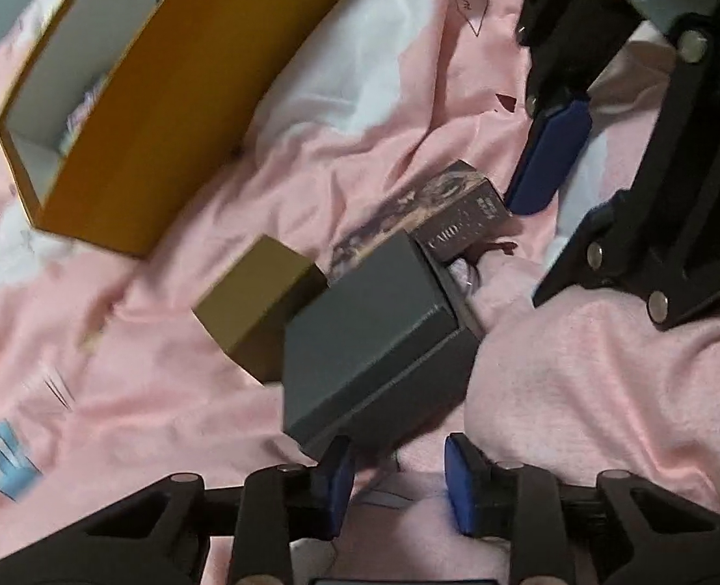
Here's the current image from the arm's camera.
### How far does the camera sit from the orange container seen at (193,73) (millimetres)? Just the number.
262

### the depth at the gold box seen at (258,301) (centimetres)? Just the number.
22.5

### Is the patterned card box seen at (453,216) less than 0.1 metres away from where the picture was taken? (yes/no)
no

